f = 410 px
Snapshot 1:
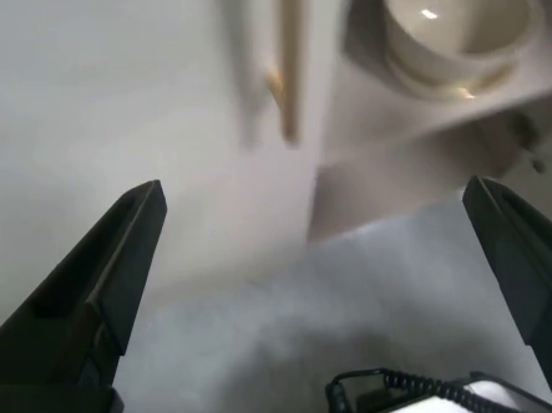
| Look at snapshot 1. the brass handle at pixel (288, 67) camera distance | 17.9 cm |
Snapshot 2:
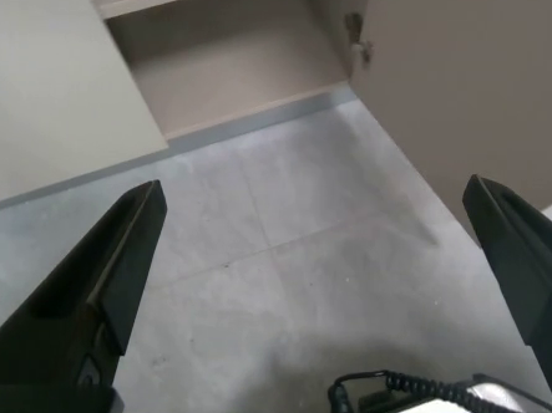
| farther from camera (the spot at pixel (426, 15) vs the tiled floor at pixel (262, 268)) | the tiled floor at pixel (262, 268) |
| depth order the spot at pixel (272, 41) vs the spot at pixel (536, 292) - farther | the spot at pixel (272, 41) |
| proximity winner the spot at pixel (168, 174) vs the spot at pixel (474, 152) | the spot at pixel (474, 152) |
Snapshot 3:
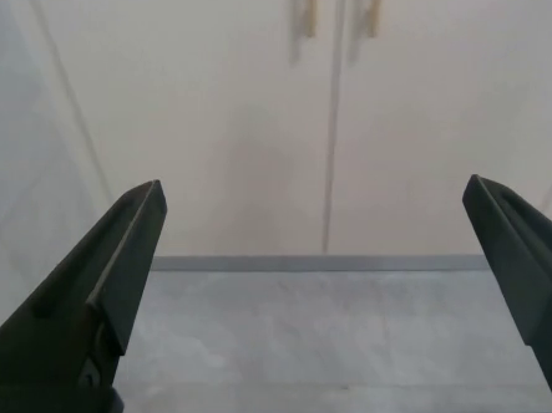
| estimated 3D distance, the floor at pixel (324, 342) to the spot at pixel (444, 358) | 23.6 cm |
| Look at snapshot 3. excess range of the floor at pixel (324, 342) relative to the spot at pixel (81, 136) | 13.5 cm |
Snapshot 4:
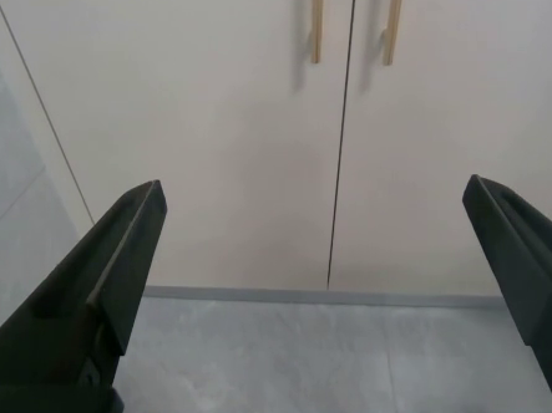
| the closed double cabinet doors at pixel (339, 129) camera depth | 53.9 cm |
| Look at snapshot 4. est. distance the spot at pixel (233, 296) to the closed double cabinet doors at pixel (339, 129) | 48.1 cm |
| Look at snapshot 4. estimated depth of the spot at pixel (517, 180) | 56.9 cm |
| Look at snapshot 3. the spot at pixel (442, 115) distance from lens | 62.0 cm |
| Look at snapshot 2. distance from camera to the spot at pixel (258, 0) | 86.8 cm |
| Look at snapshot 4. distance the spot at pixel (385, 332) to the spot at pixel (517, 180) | 41.0 cm |
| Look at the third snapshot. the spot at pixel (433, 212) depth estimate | 75.0 cm |
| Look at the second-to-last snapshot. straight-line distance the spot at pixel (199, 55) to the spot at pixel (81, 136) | 25.6 cm |
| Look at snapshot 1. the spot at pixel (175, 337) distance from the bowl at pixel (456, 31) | 66.0 cm |
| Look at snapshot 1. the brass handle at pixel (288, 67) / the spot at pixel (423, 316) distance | 69.4 cm |
